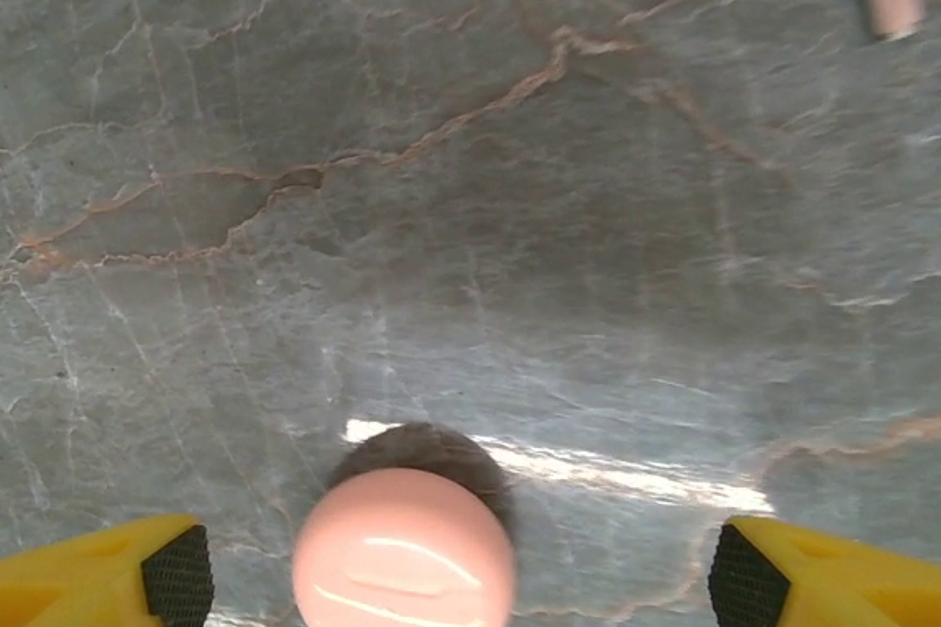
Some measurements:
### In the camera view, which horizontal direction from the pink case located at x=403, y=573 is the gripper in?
Right

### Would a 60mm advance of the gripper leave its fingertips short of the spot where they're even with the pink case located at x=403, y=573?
No

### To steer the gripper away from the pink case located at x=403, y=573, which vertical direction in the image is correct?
Up

